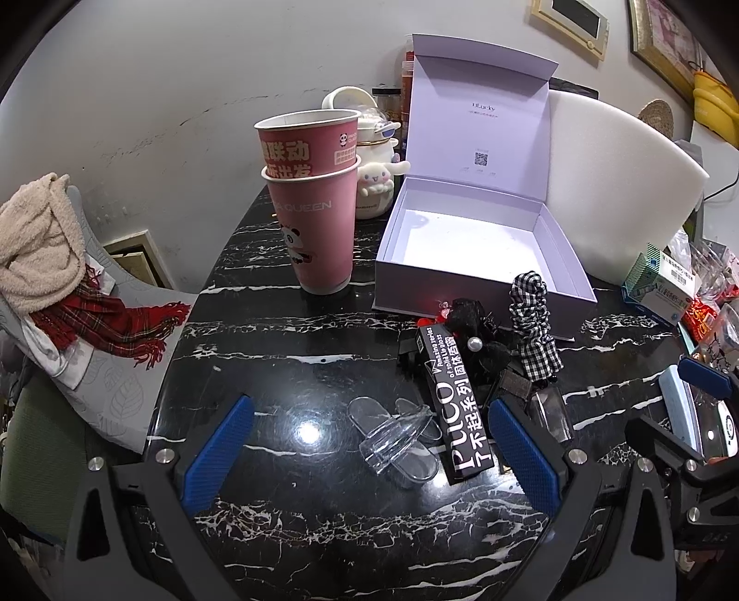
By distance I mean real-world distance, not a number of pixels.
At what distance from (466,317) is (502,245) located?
0.22 meters

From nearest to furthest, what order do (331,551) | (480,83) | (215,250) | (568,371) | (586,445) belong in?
(331,551) → (586,445) → (568,371) → (480,83) → (215,250)

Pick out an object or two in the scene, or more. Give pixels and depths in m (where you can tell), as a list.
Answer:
- clear clip (393, 435)
- open box (481, 259): 0.336 m
- black carton (451, 402): 0.184 m

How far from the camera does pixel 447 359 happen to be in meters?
0.20

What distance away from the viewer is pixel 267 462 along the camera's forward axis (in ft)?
0.59

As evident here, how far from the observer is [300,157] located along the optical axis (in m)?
0.18

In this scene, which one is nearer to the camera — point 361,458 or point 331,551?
point 331,551

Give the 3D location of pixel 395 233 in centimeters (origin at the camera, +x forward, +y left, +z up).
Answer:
(34.1, -3.4, 9.8)

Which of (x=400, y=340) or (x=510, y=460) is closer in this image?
(x=510, y=460)

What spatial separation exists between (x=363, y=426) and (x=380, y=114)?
0.37m

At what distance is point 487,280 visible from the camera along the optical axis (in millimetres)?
227

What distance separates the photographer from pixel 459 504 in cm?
15.6

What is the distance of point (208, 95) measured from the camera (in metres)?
0.42

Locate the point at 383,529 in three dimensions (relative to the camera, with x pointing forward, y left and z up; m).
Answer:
(0.147, -0.010, -0.142)

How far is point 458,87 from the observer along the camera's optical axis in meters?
0.32

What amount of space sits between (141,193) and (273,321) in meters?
0.70

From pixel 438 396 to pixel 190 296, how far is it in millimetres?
785

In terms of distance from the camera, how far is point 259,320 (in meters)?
0.27
